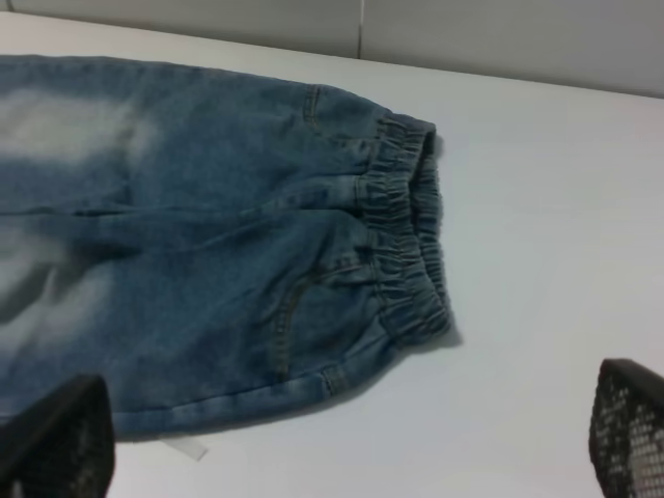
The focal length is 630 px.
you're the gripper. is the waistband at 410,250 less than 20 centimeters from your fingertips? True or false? false
